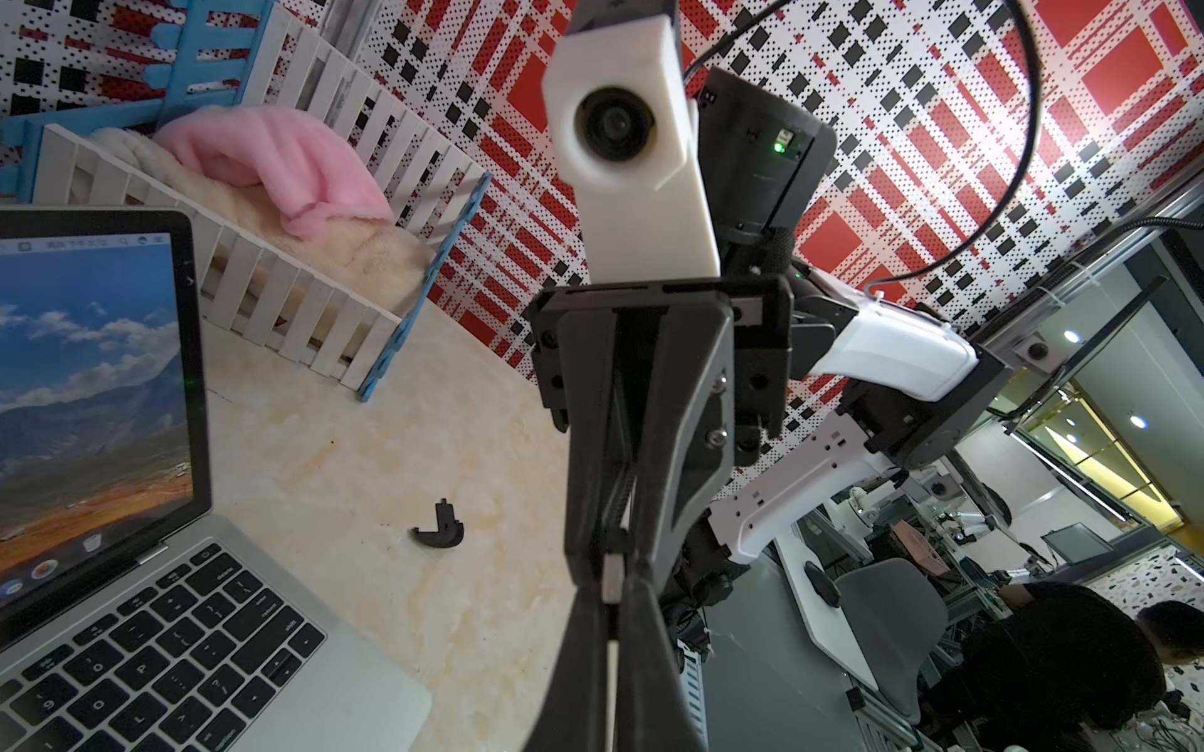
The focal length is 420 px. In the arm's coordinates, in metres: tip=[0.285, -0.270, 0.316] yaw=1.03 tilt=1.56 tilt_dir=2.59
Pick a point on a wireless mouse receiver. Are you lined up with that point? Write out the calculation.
Wireless mouse receiver: at (611, 578)
Going straight down, the gripper lands at: (608, 610)
Error right in the picture ≈ -0.005 m
Error up in the picture ≈ 0.001 m
Picture right, in the arm's axes = (cos(yaw), sin(yaw)) = (cos(1.03), sin(1.03)) = (0.515, 0.857)
Picture up, in the arm's axes = (-sin(yaw), cos(yaw)) = (-0.857, 0.515)
Move = error right * picture right + error up * picture up = -0.005 * (0.515, 0.857) + 0.001 * (-0.857, 0.515) = (-0.003, -0.004) m
Goal = tip + move = (0.285, -0.270) + (-0.003, -0.004) = (0.282, -0.274) m
Distance to move = sqrt((-0.003)^2 + (-0.004)^2) = 0.005 m
Lined up (within 0.02 m)? 0.005 < 0.02, so yes
